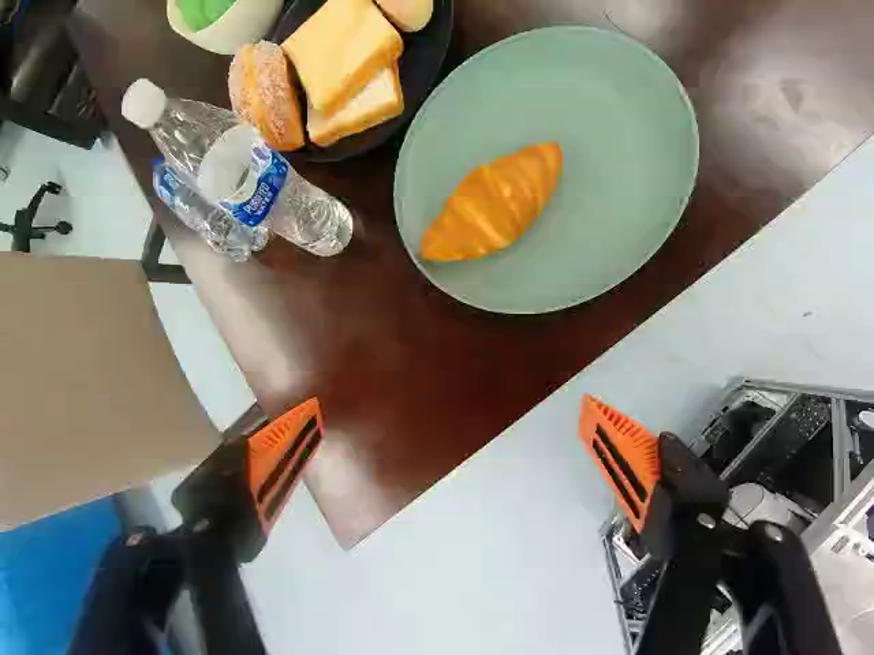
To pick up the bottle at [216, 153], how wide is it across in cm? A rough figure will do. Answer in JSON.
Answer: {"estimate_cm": 6}
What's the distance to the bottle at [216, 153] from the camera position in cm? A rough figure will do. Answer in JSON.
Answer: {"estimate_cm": 22}
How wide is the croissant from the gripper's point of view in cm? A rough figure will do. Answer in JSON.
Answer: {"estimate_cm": 7}
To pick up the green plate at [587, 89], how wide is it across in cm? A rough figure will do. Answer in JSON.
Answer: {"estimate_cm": 25}
